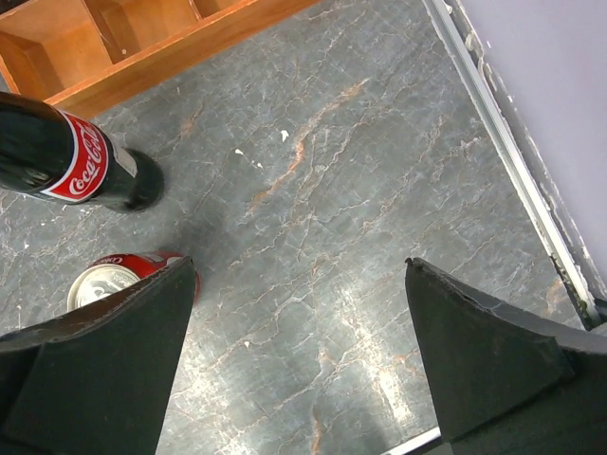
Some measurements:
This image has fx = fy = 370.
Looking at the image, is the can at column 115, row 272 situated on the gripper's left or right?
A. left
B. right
A
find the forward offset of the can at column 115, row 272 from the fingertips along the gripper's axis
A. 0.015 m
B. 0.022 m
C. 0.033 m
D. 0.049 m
D
